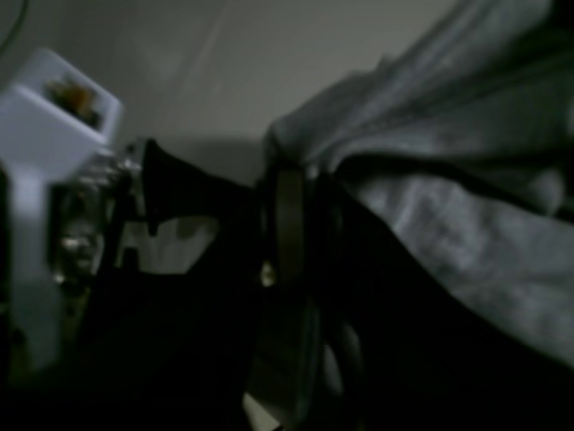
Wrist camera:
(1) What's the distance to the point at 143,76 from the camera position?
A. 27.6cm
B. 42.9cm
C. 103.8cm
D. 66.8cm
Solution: A
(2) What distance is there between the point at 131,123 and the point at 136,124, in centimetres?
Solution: 0.5cm
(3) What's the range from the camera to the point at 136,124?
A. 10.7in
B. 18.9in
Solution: A
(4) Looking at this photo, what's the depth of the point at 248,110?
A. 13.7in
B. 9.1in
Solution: B
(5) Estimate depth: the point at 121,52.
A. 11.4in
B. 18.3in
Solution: A
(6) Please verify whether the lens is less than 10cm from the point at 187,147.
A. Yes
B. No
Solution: B
